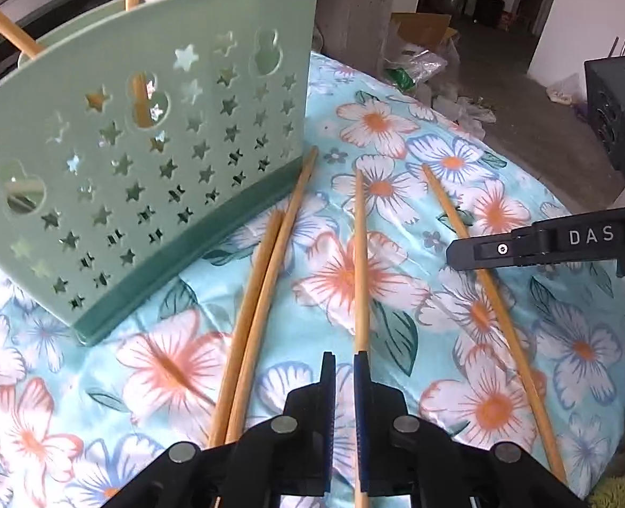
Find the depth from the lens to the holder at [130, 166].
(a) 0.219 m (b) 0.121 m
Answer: b
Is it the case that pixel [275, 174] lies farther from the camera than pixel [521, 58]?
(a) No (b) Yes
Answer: a
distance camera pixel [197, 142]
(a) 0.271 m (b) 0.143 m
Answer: b
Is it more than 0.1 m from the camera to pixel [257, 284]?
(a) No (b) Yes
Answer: b
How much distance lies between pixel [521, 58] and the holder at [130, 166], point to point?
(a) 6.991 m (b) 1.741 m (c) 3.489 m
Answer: c
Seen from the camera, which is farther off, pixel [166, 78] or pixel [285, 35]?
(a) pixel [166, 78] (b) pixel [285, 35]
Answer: b
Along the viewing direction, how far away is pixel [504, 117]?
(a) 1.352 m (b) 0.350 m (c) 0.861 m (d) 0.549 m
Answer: a
